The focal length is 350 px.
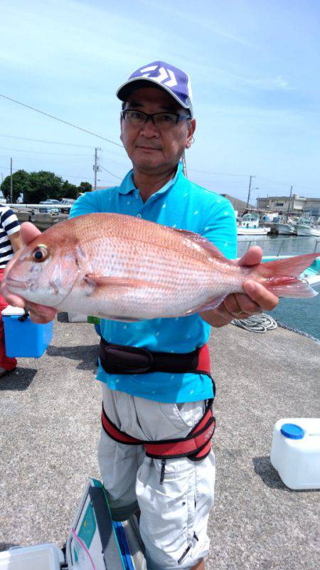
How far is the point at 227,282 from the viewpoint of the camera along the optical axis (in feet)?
4.93

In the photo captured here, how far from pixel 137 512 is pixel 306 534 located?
1.29 metres

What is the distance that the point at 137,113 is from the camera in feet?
5.48

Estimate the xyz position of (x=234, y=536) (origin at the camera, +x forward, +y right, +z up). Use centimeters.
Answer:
(243, 51, -173)

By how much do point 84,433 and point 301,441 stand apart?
194 cm

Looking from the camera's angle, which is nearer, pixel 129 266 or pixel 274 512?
pixel 129 266

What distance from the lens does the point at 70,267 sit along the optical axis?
4.50ft

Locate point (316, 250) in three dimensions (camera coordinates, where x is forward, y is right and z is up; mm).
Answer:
(14266, 6363, 1385)

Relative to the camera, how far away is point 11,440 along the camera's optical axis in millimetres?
3211

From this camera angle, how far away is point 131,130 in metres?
1.67

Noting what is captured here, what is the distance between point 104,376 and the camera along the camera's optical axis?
185cm

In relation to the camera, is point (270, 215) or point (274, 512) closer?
point (274, 512)

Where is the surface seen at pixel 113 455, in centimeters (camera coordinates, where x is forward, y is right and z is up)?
(197, -26, -95)

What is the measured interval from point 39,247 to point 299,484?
277cm

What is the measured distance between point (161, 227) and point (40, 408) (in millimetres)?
2973

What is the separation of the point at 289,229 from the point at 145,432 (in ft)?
177

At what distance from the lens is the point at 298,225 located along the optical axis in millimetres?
49594

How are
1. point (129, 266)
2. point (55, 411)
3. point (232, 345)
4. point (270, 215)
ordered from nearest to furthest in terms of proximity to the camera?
1. point (129, 266)
2. point (55, 411)
3. point (232, 345)
4. point (270, 215)

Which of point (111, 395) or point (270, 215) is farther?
point (270, 215)

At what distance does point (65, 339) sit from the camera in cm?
546

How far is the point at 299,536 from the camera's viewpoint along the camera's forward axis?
8.06ft

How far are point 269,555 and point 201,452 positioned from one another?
1.24 meters

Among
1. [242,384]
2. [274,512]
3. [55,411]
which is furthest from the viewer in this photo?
[242,384]
